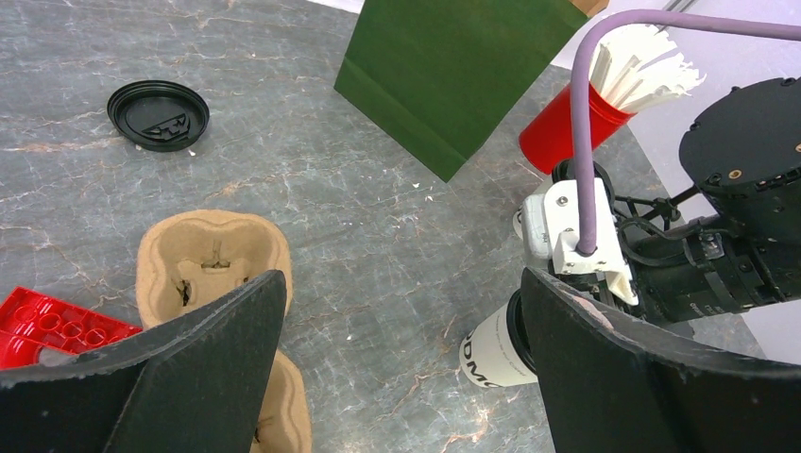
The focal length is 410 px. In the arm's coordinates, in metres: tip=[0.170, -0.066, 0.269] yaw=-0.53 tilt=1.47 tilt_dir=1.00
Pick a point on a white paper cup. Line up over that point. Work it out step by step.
White paper cup: pixel (496, 360)
Going straight down, the gripper lands at: (301, 383)
Error right in the image ≈ 0.179 m
Error up in the image ≈ 0.037 m
Image right, in the arm's axes = (cos(yaw), sin(yaw)) = (cos(-0.53), sin(-0.53)) = (0.863, -0.506)
Image up, in the arm's axes = (-sin(yaw), cos(yaw)) = (0.506, 0.863)
Move = error right × image right + error up × image up = 0.179 × (0.863, -0.506) + 0.037 × (0.506, 0.863) = (0.173, -0.059) m
New position = tip + move = (0.170, -0.066) + (0.173, -0.059) = (0.343, -0.125) m
Distance to move = √(0.173² + (-0.059)²) = 0.183 m
Already lined up (within 0.02 m)? 0.183 ≥ 0.02, so no
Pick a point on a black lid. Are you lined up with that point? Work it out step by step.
Black lid: pixel (157, 110)
Going straight down, the gripper lands at: (301, 383)
Error right in the image ≈ -0.178 m
Error up in the image ≈ 0.278 m
Image right, in the arm's axes = (cos(yaw), sin(yaw)) = (cos(-0.53), sin(-0.53)) = (0.863, -0.506)
Image up, in the arm's axes = (-sin(yaw), cos(yaw)) = (0.506, 0.863)
Move = error right × image right + error up × image up = -0.178 × (0.863, -0.506) + 0.278 × (0.506, 0.863) = (-0.013, 0.330) m
New position = tip + move = (0.170, -0.066) + (-0.013, 0.330) = (0.157, 0.264) m
Distance to move = √((-0.013)² + 0.330²) = 0.330 m
Lined up (within 0.02 m)? 0.330 ≥ 0.02, so no
